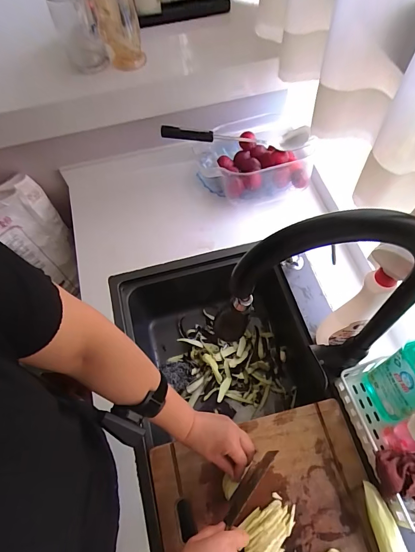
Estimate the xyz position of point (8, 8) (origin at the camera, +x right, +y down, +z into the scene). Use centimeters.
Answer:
(-55.0, -72.9, 108.6)

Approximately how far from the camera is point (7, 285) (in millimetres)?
281

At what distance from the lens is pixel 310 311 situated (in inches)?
27.42

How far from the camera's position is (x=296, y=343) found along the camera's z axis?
2.715 feet

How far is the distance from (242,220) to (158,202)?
0.759ft

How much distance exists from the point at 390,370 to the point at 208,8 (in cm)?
84.9

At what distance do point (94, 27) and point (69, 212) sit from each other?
0.40 meters

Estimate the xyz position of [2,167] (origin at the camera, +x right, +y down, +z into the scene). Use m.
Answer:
(-0.480, -0.242, 0.857)

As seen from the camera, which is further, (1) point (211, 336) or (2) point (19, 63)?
(2) point (19, 63)

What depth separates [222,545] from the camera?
38.5cm

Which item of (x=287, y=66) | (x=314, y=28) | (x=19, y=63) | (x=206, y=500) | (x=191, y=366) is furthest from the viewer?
(x=19, y=63)

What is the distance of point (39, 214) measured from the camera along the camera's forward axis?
875 millimetres

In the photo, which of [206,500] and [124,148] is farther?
[124,148]

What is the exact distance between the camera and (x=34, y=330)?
30.3 cm

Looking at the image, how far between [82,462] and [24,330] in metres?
0.25

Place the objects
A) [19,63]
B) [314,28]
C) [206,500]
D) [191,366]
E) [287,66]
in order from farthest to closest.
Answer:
1. [19,63]
2. [191,366]
3. [287,66]
4. [314,28]
5. [206,500]

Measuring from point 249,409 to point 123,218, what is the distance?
1.946ft

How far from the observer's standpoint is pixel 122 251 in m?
0.91

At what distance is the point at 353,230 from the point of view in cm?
28.1

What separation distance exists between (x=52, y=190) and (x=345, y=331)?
780mm

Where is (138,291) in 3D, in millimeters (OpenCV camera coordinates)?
(-164, 46, 808)

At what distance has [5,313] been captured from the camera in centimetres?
26.9

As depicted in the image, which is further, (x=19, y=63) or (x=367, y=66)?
(x=19, y=63)
